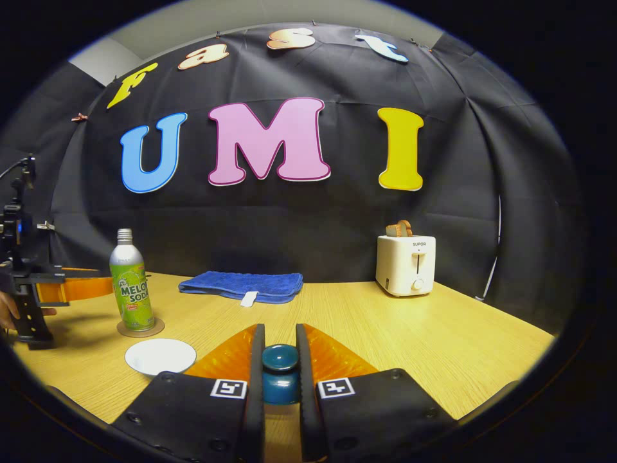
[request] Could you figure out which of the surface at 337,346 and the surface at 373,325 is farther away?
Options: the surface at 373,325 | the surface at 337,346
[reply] the surface at 373,325
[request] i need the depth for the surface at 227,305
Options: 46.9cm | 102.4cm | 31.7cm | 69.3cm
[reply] 46.9cm
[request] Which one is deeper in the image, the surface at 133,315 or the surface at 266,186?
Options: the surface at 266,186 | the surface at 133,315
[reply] the surface at 266,186
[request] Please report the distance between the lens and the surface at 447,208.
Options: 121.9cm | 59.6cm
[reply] 59.6cm
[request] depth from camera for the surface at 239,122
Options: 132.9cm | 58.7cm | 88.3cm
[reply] 58.7cm
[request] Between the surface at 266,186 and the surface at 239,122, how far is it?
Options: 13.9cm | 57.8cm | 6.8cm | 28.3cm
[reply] 28.3cm
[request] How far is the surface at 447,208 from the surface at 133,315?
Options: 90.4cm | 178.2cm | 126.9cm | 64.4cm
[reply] 90.4cm
